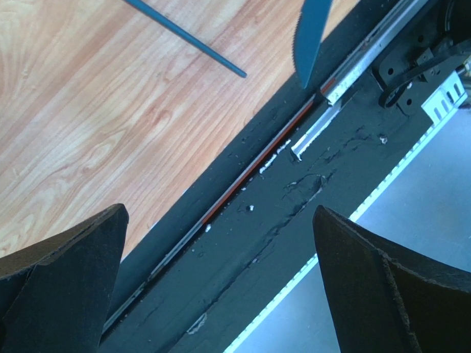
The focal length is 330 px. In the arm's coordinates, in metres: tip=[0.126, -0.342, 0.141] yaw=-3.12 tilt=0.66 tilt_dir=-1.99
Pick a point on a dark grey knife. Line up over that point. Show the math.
Dark grey knife: at (317, 4)
Where the gripper would land: (169, 151)
Error right in the image ≈ 0.055 m
Error up in the image ≈ 0.094 m
Image right, in the arm's axes = (cos(yaw), sin(yaw)) = (cos(-3.12), sin(-3.12)) = (-1.000, -0.022)
Image up, in the arm's axes = (-sin(yaw), cos(yaw)) = (0.022, -1.000)
Move = error right × image right + error up × image up = 0.055 × (-1.000, -0.022) + 0.094 × (0.022, -1.000) = (-0.053, -0.095) m
Target = tip + move = (0.126, -0.342) + (-0.053, -0.095) = (0.073, -0.437) m
Length of the move = √((-0.053)² + (-0.095)²) = 0.109 m
Already lined up (within 0.02 m)? 0.109 ≥ 0.02, so no
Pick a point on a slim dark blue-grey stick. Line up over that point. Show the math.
Slim dark blue-grey stick: at (133, 4)
Where the gripper would land: (169, 151)
Error right in the image ≈ -0.023 m
Error up in the image ≈ 0.107 m
Image right, in the arm's axes = (cos(yaw), sin(yaw)) = (cos(-3.12), sin(-3.12)) = (-1.000, -0.022)
Image up, in the arm's axes = (-sin(yaw), cos(yaw)) = (0.022, -1.000)
Move = error right × image right + error up × image up = -0.023 × (-1.000, -0.022) + 0.107 × (0.022, -1.000) = (0.025, -0.106) m
Target = tip + move = (0.126, -0.342) + (0.025, -0.106) = (0.151, -0.448) m
Length of the move = √(0.025² + (-0.106)²) = 0.109 m
Already lined up (within 0.02 m)? 0.109 ≥ 0.02, so no
